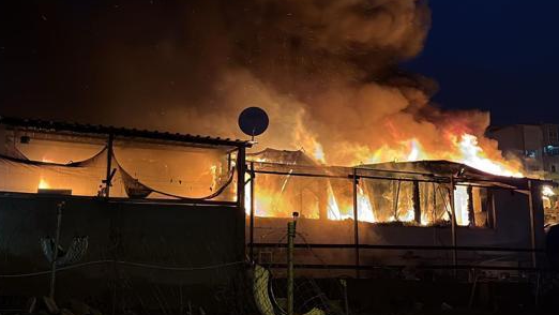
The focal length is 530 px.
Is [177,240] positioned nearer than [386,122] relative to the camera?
Yes

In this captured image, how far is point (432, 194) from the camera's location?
19.4 metres

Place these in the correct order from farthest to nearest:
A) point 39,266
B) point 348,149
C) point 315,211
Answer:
1. point 348,149
2. point 315,211
3. point 39,266

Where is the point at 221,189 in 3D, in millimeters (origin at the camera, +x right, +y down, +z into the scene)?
(-1359, 735, 12284)

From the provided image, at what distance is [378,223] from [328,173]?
2.82 metres

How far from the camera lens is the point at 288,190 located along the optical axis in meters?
17.2

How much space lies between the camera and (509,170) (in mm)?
25075

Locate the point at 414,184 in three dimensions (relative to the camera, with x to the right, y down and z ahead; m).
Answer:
(4.99, 1.00, 19.27)

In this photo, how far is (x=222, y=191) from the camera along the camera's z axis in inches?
491

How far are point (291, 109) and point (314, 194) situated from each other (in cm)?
1080

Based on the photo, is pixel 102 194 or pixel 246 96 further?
pixel 246 96

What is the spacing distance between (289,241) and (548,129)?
7832cm

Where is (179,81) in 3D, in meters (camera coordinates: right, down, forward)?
(-4.93, -3.73, 25.98)

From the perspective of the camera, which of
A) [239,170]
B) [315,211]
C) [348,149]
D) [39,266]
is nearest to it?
[39,266]

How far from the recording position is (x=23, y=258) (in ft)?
33.8

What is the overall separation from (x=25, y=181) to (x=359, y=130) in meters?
18.5

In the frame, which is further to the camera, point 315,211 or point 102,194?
point 315,211

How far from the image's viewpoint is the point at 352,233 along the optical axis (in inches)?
660

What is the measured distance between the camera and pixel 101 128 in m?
11.1

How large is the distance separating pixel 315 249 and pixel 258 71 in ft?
46.4

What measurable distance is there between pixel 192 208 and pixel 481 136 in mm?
20938

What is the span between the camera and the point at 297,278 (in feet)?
42.4

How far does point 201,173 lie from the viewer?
14.2 meters
